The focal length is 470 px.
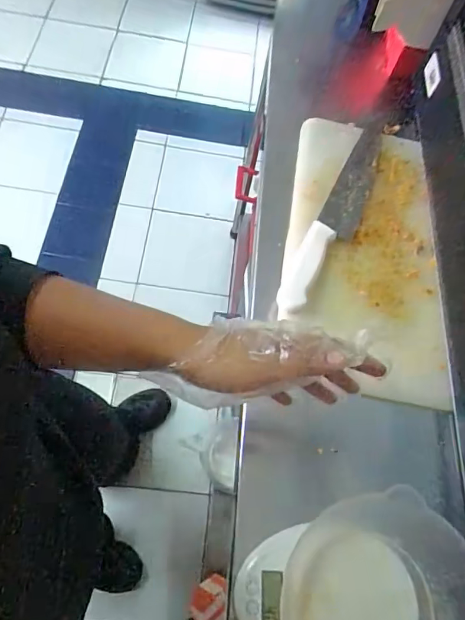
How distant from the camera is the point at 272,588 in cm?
40.6

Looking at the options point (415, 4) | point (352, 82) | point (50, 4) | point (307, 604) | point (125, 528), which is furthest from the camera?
point (50, 4)

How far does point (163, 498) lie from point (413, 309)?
0.956 m

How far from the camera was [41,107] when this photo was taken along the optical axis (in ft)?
6.566

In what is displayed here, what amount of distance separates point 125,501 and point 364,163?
1.034 meters

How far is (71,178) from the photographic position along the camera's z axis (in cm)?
177.1

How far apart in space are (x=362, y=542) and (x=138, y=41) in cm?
233.4

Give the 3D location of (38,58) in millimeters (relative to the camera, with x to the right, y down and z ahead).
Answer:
(-938, -1215, 2256)

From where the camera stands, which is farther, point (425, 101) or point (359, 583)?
point (425, 101)

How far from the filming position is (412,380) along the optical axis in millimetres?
521

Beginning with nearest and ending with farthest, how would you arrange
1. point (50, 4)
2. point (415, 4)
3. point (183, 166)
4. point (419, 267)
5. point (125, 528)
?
point (419, 267) < point (415, 4) < point (125, 528) < point (183, 166) < point (50, 4)

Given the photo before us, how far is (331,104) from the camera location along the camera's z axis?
1.067 meters

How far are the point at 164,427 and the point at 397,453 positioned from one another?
2.866 ft

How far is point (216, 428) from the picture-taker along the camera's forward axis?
45.59 inches

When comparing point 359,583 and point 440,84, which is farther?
point 440,84

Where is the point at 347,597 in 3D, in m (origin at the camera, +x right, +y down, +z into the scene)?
(0.098, 0.245, 0.398)

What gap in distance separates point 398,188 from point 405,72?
8.72 inches

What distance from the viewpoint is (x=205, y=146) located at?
1.887 m

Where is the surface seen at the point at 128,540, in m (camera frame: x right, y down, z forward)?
(-0.266, 0.591, 1.195)

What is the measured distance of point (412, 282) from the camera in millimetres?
578

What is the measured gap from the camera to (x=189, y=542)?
4.188 feet

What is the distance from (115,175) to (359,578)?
1643 mm
